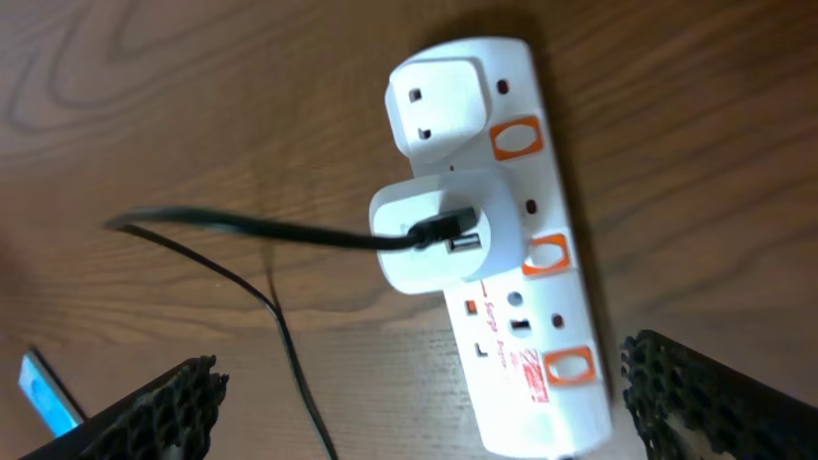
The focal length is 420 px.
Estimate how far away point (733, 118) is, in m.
0.17
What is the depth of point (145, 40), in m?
0.31
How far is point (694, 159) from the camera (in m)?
0.18
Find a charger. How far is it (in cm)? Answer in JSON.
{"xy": [427, 268], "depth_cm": 17.7}
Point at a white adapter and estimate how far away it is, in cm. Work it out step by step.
Location: (464, 101)
Edges: (388, 277), (571, 235)
Apparent size = sqrt((571 - 388)^2 + (277 - 235)^2) = 188 px
Real size ≈ 8.4 cm
Distance from the camera = focal length * real size / apparent size = 420 * 8.4 / 188 = 18.8 cm
